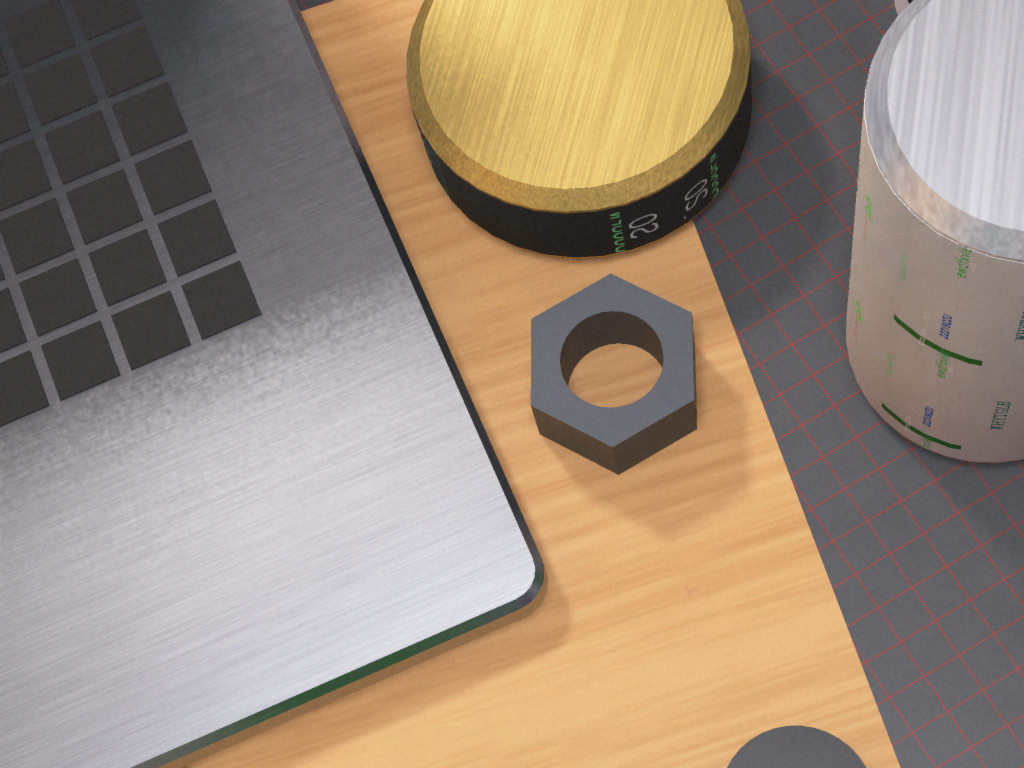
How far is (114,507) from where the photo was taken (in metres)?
0.50

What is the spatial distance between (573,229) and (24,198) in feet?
0.47

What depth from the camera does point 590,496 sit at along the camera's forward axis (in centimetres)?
49.8

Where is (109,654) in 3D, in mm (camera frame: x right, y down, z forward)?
(-95, 64, 485)

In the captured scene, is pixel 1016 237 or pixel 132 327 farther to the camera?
pixel 132 327

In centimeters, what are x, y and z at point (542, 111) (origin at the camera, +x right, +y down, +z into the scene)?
(0.7, -6.6, 49.7)

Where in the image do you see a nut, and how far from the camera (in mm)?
(595, 328), 500 mm

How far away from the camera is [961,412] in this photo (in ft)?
1.50

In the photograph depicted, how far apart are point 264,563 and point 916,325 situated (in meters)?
0.16

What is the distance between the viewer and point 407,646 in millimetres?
477

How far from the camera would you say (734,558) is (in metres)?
0.49

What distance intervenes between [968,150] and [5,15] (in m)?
0.28

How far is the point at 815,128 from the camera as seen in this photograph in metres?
0.53

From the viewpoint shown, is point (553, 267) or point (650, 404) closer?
point (650, 404)

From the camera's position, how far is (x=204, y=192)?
20.70 inches

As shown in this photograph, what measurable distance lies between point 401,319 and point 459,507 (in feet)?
0.17

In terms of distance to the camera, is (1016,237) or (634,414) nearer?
(1016,237)

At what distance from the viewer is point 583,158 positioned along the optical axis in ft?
1.61
